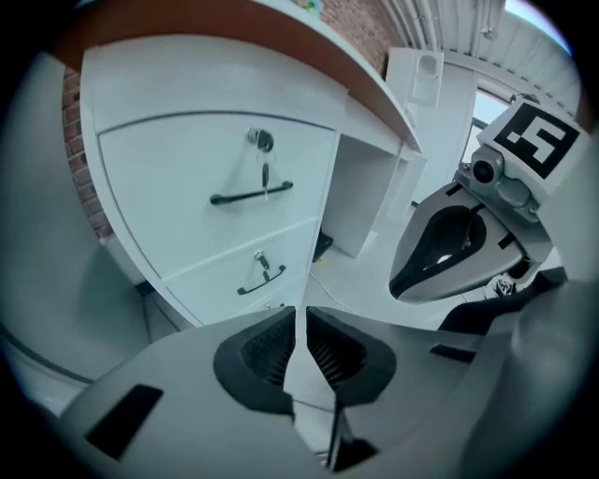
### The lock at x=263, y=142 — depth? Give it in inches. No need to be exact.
approx. 5 inches

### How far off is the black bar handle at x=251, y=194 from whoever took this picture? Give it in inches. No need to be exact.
approx. 6 inches

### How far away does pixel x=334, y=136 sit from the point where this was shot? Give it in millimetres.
approx. 206 millimetres

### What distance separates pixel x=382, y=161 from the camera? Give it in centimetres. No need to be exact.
approx. 57 centimetres

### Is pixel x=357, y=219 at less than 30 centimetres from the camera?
no

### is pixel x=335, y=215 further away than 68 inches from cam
no

